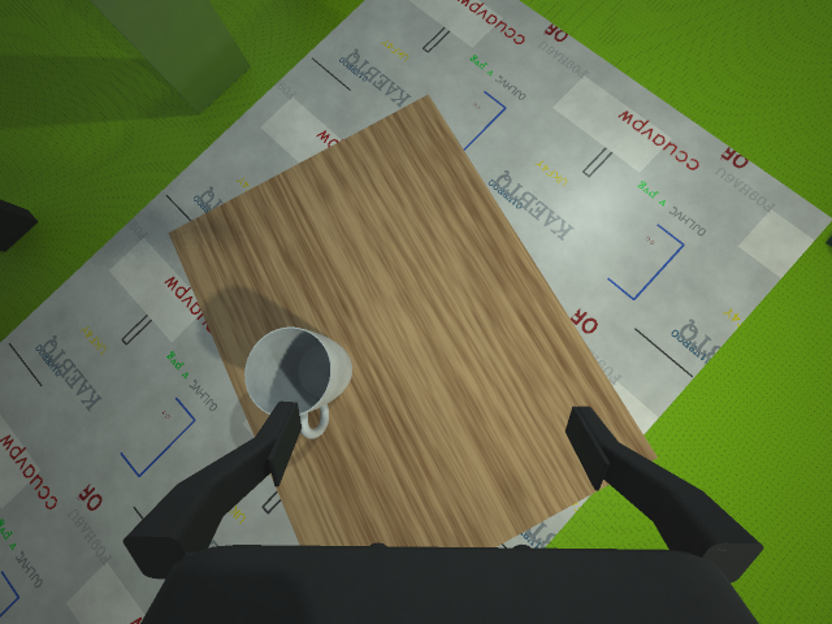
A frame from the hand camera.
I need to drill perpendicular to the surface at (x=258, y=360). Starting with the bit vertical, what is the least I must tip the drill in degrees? approx. 89°
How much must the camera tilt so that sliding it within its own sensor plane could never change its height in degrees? approx. 10°
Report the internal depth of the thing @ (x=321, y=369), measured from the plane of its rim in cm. approx. 11 centimeters
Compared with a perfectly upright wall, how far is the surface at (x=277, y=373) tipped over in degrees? approx. 4°
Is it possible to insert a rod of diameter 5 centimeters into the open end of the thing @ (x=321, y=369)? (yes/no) yes
